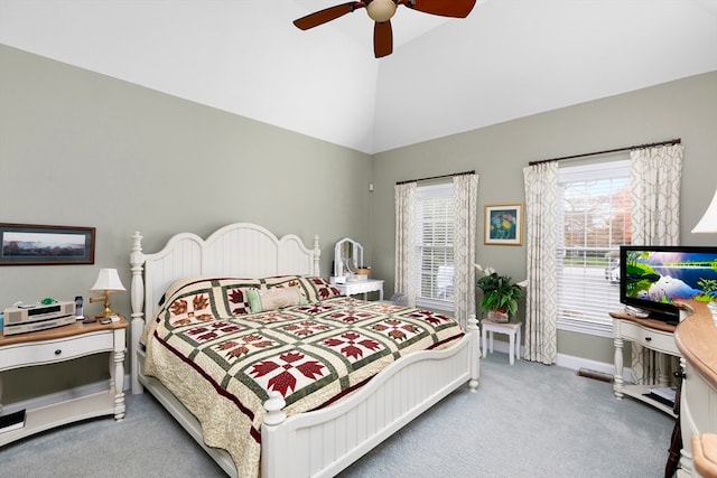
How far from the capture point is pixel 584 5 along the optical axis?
9.60 ft

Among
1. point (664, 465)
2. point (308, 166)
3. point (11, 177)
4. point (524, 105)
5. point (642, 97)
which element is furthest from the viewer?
point (308, 166)

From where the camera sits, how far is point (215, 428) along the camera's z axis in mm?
1803

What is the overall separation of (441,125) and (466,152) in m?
0.52

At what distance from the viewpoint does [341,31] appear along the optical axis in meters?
3.73

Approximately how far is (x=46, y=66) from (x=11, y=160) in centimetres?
83

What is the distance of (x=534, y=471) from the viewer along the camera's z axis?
6.62 feet

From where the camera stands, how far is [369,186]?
18.4 ft

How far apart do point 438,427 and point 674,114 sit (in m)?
3.52

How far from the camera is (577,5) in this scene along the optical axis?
2.95m

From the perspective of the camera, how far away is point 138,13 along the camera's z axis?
280cm

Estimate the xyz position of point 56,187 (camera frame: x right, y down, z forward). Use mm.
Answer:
(-2532, -432, 2785)

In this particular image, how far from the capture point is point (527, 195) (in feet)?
12.8

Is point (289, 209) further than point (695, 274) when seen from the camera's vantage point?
Yes

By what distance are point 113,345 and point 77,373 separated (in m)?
0.75

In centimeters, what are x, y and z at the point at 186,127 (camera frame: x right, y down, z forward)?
(-182, -118, 351)

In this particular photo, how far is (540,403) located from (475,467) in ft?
3.83

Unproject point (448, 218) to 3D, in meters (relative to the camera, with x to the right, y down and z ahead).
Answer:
(1.29, -0.29, 4.74)

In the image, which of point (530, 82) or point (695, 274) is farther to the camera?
point (530, 82)

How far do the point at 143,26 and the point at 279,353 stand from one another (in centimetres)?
301

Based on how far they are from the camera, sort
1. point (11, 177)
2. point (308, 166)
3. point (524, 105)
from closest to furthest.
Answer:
point (11, 177) < point (524, 105) < point (308, 166)

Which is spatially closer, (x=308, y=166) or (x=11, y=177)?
(x=11, y=177)

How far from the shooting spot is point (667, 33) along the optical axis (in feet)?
9.42
